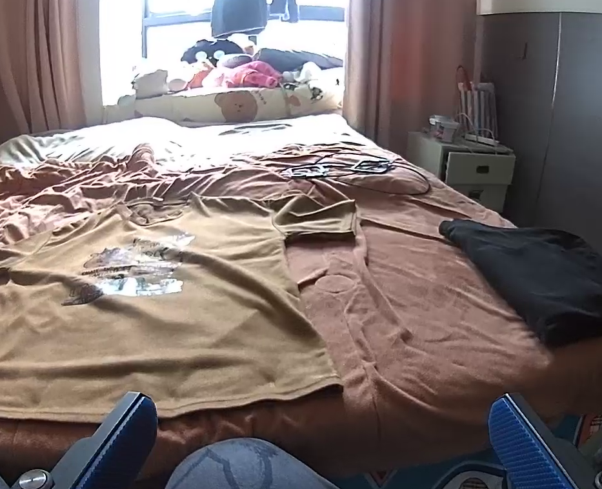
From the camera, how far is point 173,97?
180.5 cm
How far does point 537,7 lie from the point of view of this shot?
143.3 cm
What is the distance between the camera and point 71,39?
148.6 cm
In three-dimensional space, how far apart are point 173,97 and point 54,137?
61.8 cm
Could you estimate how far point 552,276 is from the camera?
39.3 cm
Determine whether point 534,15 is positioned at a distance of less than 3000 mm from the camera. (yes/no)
yes
